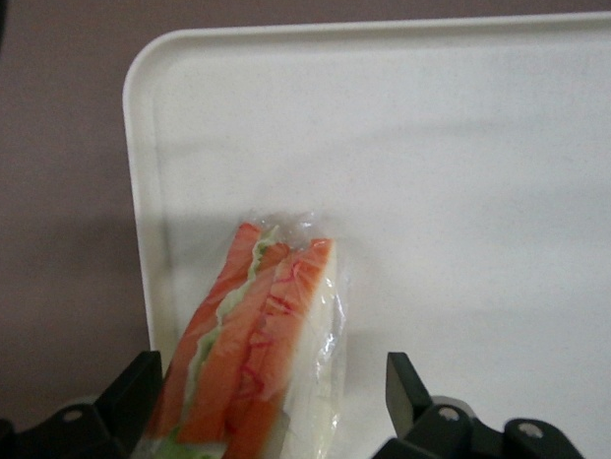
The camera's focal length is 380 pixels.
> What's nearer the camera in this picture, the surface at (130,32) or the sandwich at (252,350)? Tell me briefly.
Going with the sandwich at (252,350).
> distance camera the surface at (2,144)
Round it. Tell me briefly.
Somewhere near 8 inches.
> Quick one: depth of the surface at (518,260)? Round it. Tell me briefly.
I'd estimate 8 inches.
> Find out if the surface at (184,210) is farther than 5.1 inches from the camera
yes
